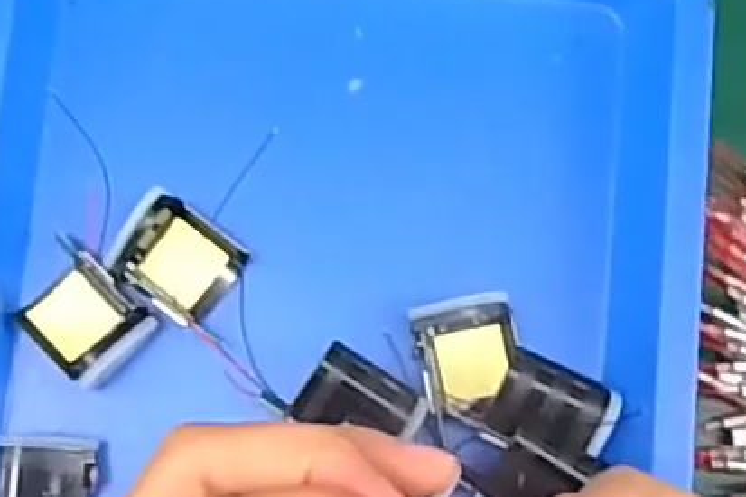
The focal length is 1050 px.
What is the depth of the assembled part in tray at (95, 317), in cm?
38.1
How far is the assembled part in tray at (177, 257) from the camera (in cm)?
38.3
